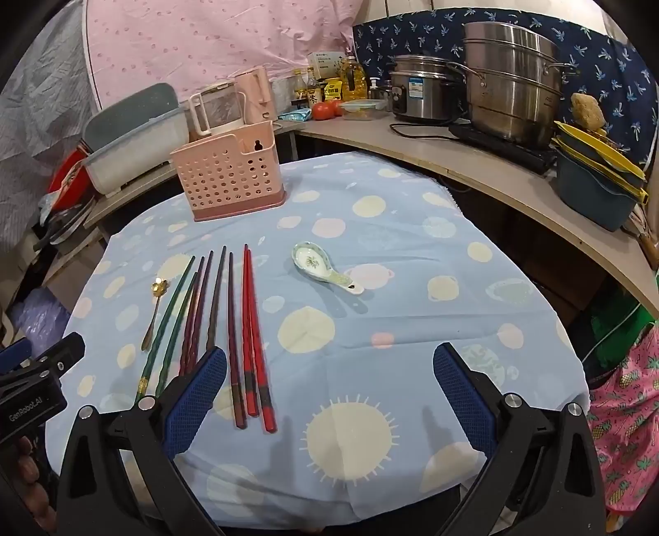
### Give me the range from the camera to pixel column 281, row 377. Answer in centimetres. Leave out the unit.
20.2

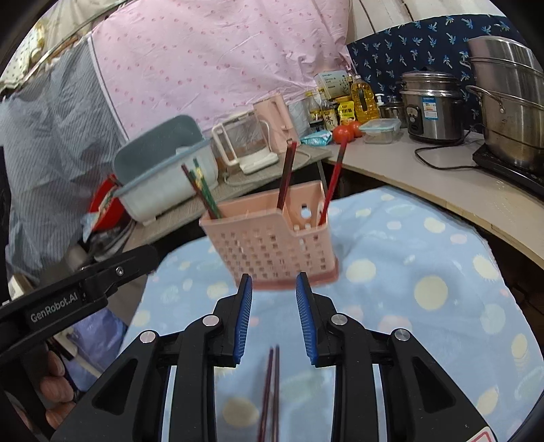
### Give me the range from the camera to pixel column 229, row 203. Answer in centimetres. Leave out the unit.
34.6

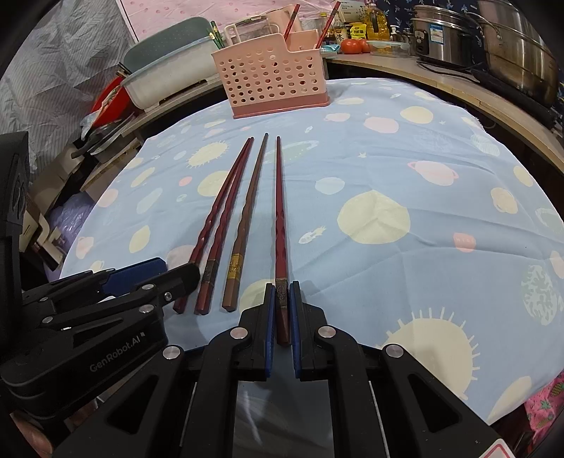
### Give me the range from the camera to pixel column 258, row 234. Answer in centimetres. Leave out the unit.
16.4

